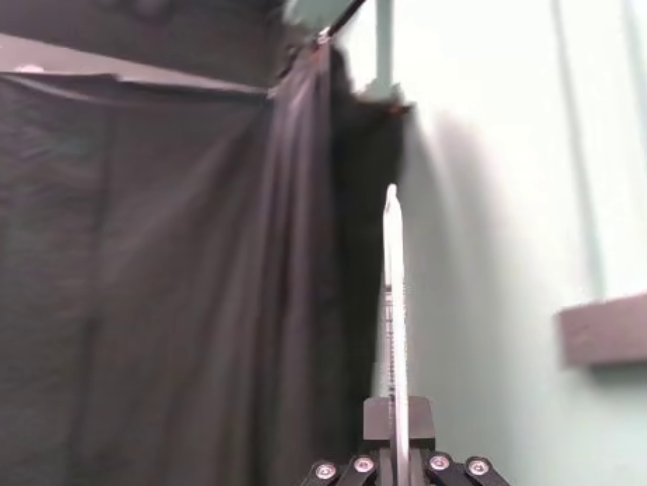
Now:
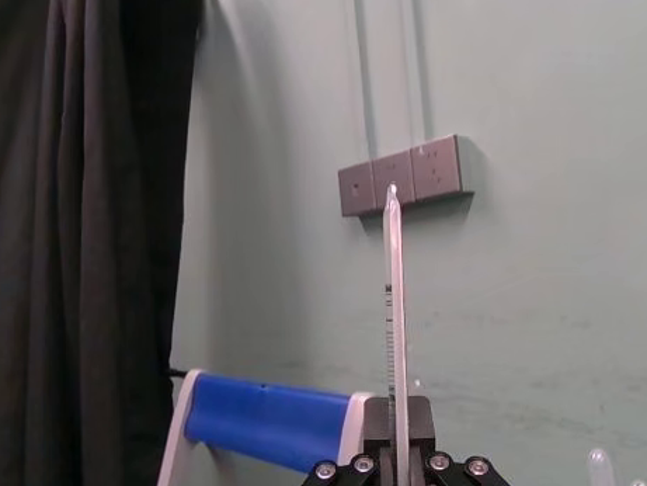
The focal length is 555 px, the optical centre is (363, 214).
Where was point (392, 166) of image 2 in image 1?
[627, 310]
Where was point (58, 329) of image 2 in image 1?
[254, 467]
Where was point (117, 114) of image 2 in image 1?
[322, 247]
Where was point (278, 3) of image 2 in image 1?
[481, 131]
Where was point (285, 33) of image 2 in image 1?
[489, 160]
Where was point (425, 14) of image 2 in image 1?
out of view
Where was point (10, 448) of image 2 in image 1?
out of view
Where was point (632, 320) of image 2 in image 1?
out of view
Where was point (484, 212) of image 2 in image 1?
out of view
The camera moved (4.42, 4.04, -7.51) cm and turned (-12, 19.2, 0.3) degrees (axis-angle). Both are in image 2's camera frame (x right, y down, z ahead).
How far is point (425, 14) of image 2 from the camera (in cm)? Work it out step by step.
In image 1: out of view, so can't triangulate
Depth by eye ≈ 90.6 cm
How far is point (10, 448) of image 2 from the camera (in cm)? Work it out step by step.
In image 1: out of view, so can't triangulate
Depth by eye ≈ 106.3 cm
